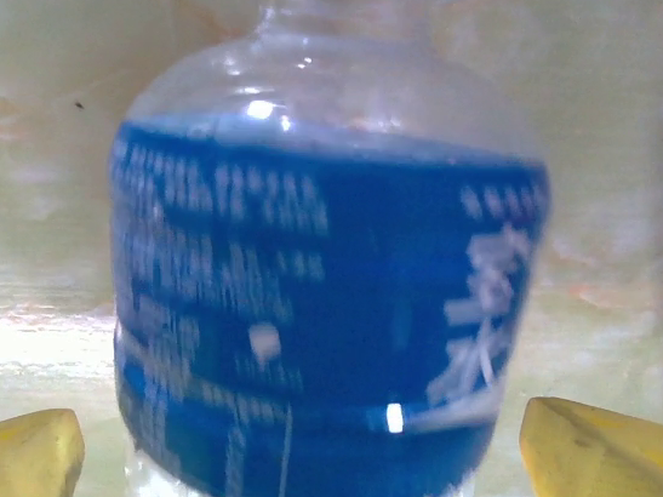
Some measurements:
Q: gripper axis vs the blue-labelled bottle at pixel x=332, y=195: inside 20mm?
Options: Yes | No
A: No
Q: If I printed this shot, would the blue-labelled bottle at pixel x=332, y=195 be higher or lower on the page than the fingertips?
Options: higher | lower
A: higher
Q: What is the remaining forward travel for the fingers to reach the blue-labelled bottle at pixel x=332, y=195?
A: 0.9cm
